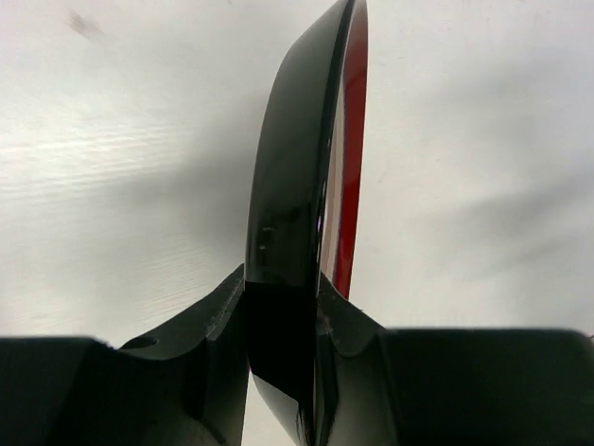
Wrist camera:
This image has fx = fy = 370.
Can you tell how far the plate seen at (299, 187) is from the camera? around 9.5cm
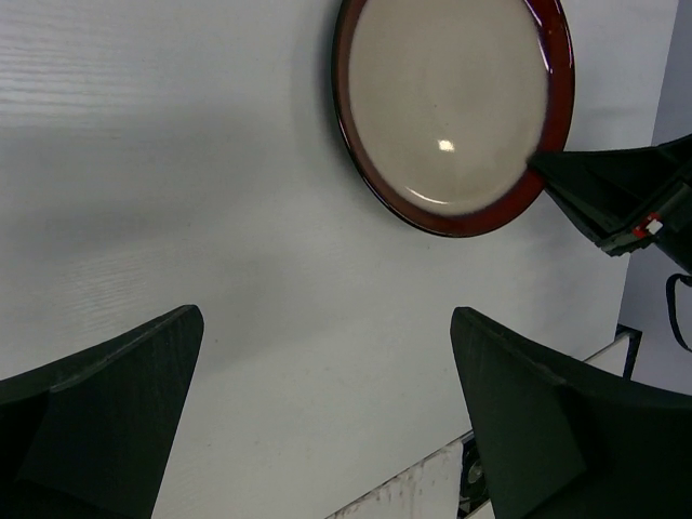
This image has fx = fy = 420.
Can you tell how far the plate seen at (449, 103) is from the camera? around 29.3cm
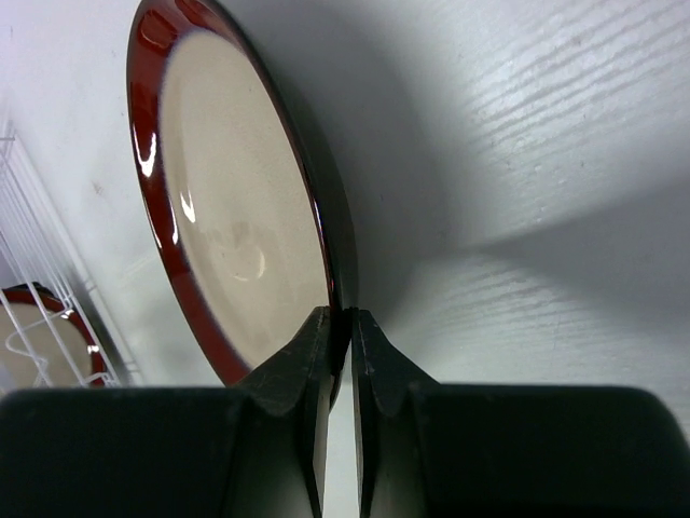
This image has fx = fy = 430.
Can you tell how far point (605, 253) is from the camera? around 12.5cm
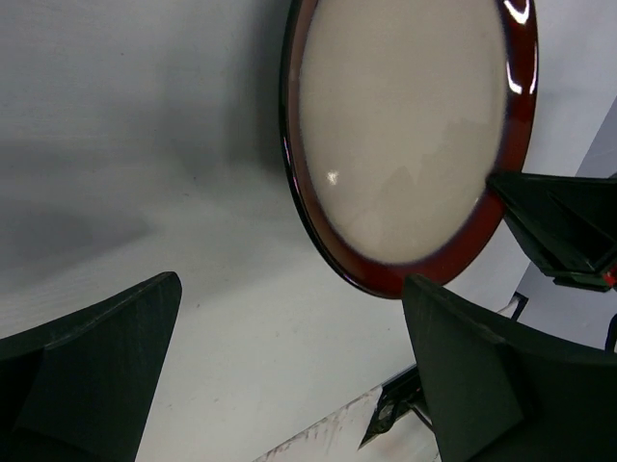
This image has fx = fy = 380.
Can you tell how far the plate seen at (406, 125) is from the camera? around 21.8cm
